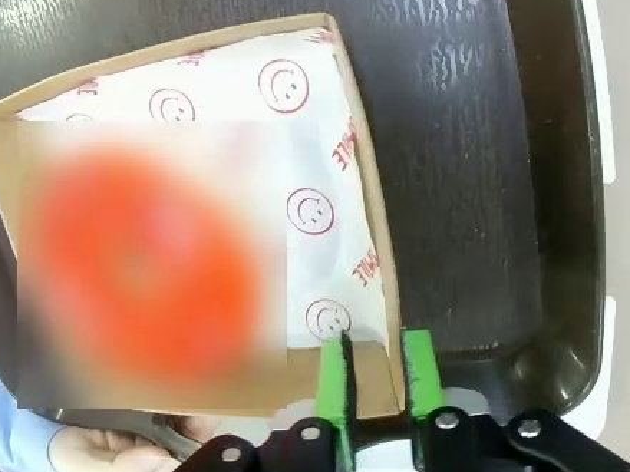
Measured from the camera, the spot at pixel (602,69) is 33.1 centimetres away.
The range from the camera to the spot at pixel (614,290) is 39.9 centimetres.
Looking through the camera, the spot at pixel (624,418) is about 44.8 centimetres away.
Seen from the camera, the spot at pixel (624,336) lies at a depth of 41.4 centimetres.
